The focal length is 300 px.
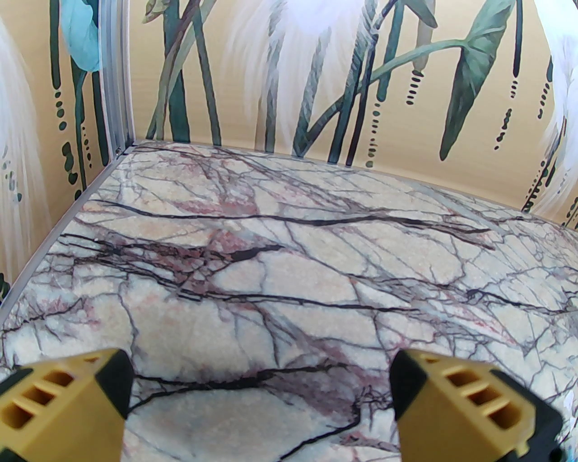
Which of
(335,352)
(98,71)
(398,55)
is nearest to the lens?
(335,352)

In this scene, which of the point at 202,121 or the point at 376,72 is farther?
the point at 202,121

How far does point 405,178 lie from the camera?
0.413m

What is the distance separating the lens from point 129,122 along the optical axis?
44.3cm

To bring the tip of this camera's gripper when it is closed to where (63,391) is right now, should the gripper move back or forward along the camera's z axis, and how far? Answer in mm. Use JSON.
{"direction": "back", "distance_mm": 37}

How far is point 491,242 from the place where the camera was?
316mm

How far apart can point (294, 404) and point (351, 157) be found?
0.366 meters

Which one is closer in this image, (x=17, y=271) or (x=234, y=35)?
(x=17, y=271)

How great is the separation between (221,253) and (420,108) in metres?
0.343

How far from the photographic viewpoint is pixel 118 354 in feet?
0.275

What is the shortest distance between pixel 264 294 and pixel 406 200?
244 mm

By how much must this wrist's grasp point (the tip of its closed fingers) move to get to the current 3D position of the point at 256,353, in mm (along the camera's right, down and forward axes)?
(1, 47, 106)

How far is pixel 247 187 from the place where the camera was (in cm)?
34.9

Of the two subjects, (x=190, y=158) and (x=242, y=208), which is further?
(x=190, y=158)

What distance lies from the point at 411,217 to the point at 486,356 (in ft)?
0.642

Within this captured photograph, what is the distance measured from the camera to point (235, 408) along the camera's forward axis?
0.165 m

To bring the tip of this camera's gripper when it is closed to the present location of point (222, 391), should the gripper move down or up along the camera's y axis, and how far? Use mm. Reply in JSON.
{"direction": "down", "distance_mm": 66}

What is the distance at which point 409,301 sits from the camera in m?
0.242

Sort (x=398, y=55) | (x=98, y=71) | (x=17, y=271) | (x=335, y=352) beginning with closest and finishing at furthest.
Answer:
(x=335, y=352), (x=17, y=271), (x=398, y=55), (x=98, y=71)

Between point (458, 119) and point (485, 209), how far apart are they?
0.148 meters

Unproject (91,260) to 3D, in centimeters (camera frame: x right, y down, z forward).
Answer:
(-15.6, 3.6, 24.2)

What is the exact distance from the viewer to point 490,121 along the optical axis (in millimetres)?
350

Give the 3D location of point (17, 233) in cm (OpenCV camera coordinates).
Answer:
(-28.8, 1.4, 26.1)

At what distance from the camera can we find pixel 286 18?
0.324 metres

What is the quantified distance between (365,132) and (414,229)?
16.8cm

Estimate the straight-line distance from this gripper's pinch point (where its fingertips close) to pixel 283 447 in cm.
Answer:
11.0

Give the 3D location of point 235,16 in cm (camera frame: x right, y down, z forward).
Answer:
(-3.6, -27.4, 33.0)
